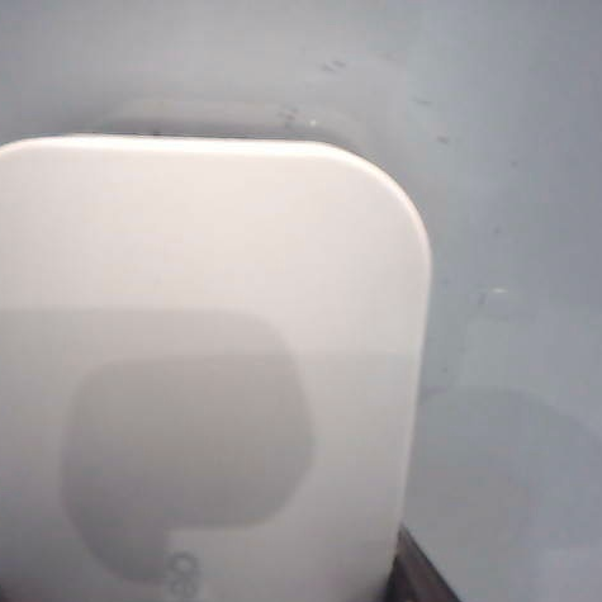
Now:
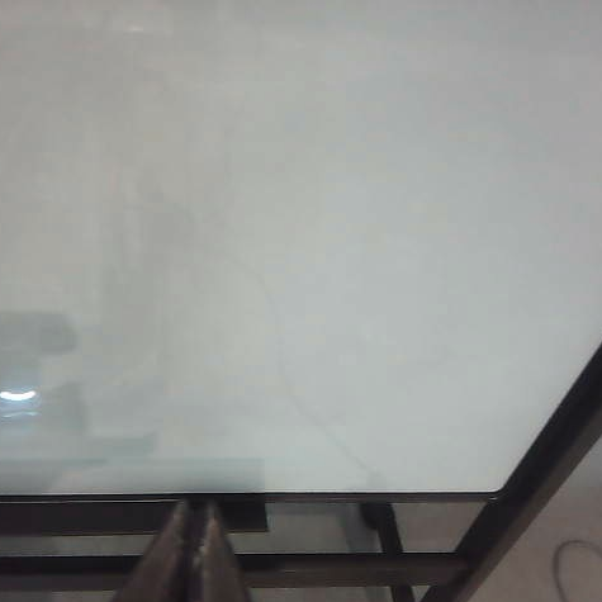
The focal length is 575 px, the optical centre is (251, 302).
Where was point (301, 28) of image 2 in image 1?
out of view
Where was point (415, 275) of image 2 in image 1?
out of view
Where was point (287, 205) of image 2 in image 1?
out of view
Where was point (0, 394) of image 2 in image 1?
out of view
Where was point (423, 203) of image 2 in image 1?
out of view
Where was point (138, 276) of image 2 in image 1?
out of view
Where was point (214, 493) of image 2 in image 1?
out of view
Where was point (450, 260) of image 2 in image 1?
out of view
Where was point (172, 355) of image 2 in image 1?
out of view
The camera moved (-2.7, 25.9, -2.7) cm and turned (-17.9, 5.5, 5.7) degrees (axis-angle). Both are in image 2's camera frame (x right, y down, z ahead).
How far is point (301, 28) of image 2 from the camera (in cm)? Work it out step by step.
Same point in image 1: out of view, so can't triangulate
Estimated depth ≈ 27.3 cm
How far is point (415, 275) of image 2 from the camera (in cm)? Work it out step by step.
Same point in image 1: out of view, so can't triangulate
Estimated depth ≈ 39.0 cm
